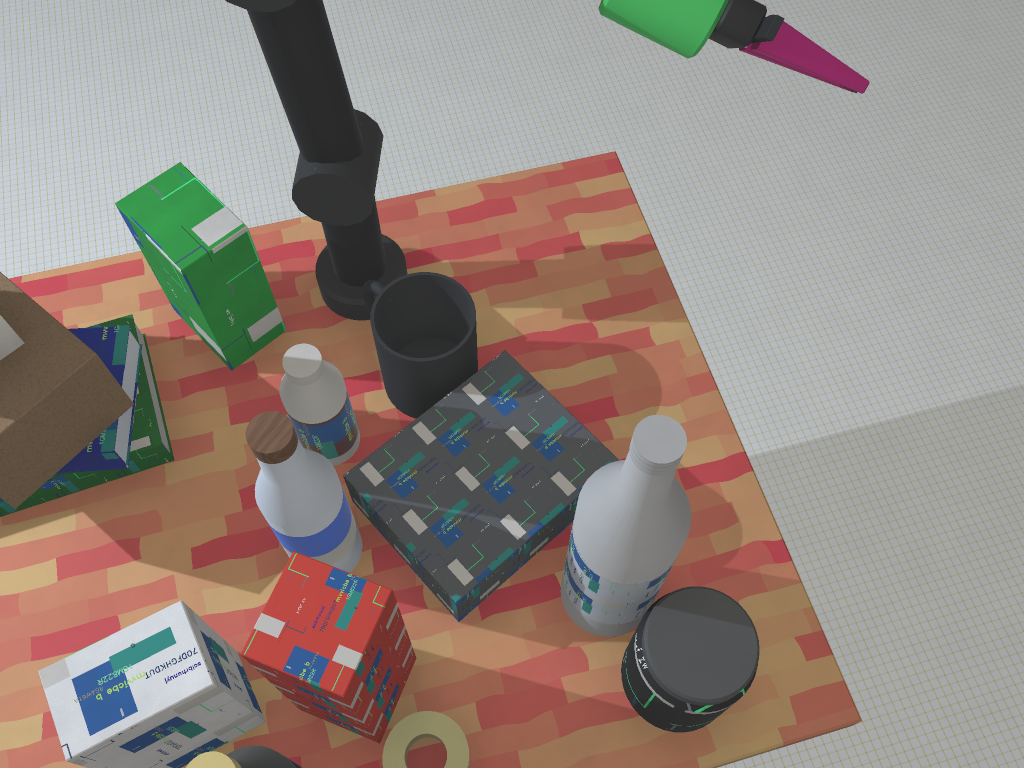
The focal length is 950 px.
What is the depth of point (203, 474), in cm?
83.8
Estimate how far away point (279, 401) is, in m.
0.873
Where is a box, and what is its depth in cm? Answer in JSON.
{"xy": [333, 646], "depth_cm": 57.4}
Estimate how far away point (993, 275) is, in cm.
178.8
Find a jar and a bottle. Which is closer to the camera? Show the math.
Jar: at (690, 659), depth ≈ 65.2 cm
Bottle: at (318, 404), depth ≈ 75.1 cm
Depths: 65.2 < 75.1
Closer to the camera: jar
